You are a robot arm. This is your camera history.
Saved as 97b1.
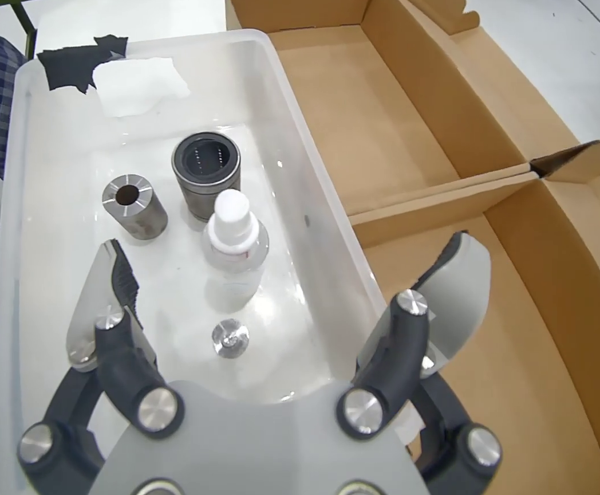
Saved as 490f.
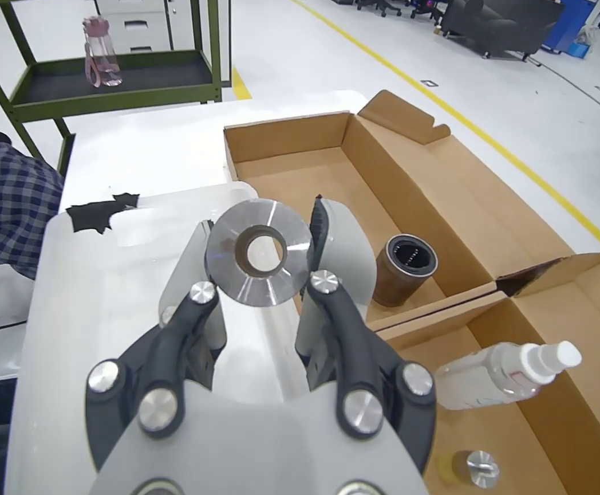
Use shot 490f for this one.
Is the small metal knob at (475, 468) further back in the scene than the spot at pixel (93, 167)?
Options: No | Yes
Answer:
No
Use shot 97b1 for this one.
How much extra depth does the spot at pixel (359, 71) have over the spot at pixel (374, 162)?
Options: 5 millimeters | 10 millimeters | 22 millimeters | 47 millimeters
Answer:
47 millimeters
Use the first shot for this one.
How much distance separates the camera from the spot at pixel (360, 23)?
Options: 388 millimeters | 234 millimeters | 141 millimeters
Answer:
388 millimeters
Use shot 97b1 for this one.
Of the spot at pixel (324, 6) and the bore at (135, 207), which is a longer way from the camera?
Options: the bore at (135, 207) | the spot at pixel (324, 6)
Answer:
the spot at pixel (324, 6)
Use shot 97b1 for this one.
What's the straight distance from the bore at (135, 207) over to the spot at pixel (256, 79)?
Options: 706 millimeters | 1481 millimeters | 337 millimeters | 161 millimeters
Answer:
161 millimeters
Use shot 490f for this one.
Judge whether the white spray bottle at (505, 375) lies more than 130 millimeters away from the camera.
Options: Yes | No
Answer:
Yes
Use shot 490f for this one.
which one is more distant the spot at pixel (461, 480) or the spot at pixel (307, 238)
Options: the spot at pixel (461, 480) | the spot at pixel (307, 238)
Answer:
the spot at pixel (461, 480)
